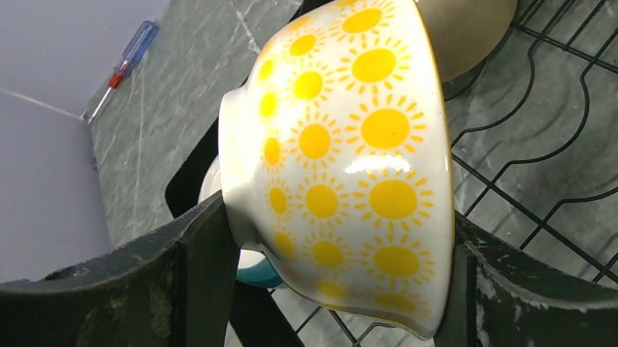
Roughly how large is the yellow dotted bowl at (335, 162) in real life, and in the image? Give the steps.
Physical span ≈ 8.3 cm
Edge pixels: (324, 5), (345, 311)
Span in the image = sqrt((345 - 324)^2 + (311 - 5)^2) = 307 px
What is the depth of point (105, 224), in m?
0.536
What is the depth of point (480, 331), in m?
0.082
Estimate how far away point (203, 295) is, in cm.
10.3
